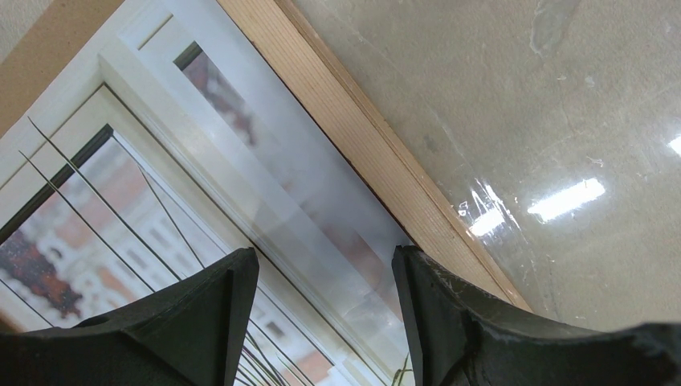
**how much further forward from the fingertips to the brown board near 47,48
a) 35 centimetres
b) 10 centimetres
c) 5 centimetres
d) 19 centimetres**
c

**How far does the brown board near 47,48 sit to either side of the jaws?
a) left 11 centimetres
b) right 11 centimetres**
a

